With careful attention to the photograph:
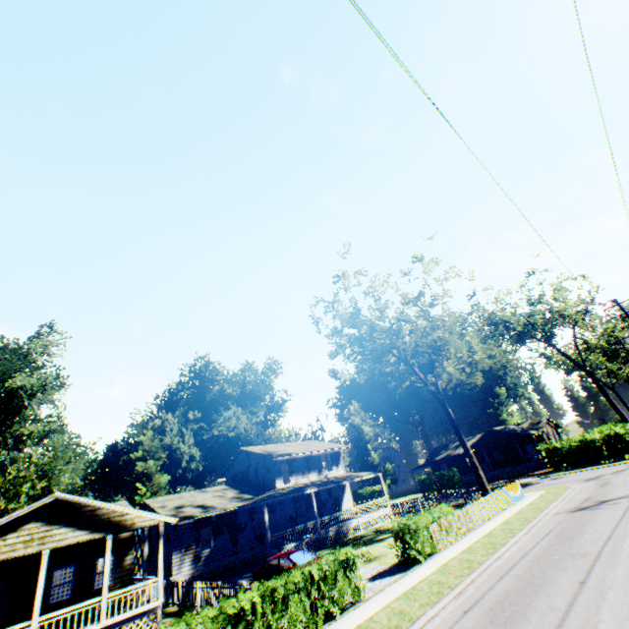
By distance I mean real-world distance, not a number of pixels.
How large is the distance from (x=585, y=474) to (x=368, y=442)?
3708cm

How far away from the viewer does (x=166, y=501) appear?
27516mm

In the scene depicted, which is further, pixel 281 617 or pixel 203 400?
pixel 203 400

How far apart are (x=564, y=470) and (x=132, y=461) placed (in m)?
57.4

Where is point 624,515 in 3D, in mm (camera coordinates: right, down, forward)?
(14697, 9526, 14906)

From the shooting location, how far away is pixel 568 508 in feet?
61.9

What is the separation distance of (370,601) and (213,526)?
18563 millimetres

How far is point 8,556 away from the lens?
1356 cm

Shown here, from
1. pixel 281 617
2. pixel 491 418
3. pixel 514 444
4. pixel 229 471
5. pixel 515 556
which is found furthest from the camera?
pixel 491 418

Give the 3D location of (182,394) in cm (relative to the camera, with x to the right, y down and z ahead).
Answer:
(-2436, 1476, 5797)

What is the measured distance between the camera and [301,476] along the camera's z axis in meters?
33.6

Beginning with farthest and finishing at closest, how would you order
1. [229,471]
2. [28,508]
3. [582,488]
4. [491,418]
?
1. [491,418]
2. [229,471]
3. [582,488]
4. [28,508]

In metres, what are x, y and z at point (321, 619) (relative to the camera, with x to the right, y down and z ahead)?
(0.26, 10.61, 10.93)

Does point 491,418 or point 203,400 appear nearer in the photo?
point 203,400

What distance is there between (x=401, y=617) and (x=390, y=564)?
7.48m

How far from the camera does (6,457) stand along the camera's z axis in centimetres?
6475

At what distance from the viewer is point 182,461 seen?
4444 centimetres

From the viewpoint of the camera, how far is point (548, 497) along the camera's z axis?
898 inches

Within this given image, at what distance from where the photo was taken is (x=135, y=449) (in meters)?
44.2

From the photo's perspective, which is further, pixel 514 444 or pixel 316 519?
pixel 514 444

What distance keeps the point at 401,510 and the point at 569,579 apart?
99.5ft

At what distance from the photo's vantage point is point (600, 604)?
8.17 m

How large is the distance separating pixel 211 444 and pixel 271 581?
39284 millimetres
